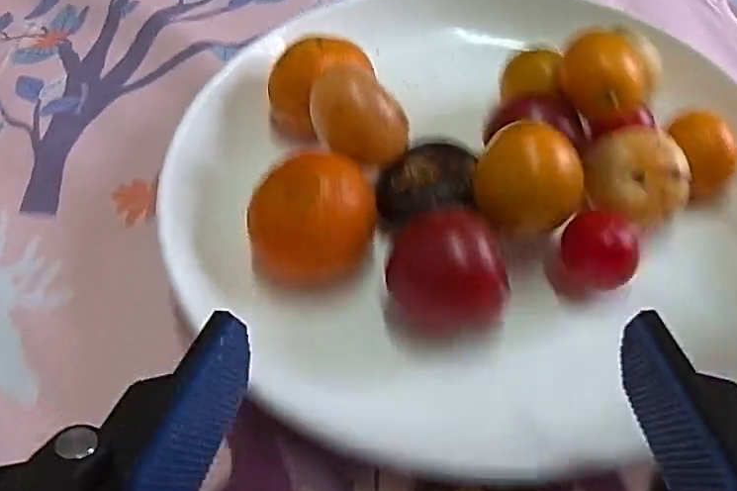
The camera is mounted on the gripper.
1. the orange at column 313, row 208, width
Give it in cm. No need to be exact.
4
